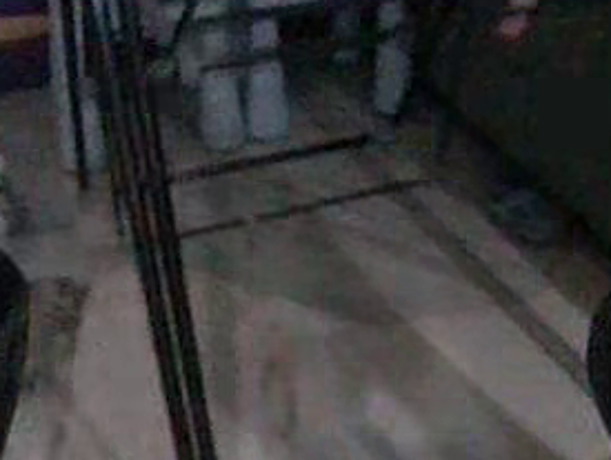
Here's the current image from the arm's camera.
Estimate the real-world distance between the spot at (409,450) and the spot at (112,134).
(A) 779 mm (B) 533 mm
Answer: (B)
What is the Euclidean distance between the spot at (274,450) and the spot at (545,327)?
(A) 412 mm (B) 721 mm
Answer: (A)
Taking depth into account, what's the distance between the spot at (52,410) and the spot at (427,394)?
(A) 452 mm (B) 962 mm (C) 2046 mm
Answer: (A)
Is the spot at (274,450) nearer than 530 mm to the camera or not?
(A) No (B) Yes
Answer: (A)
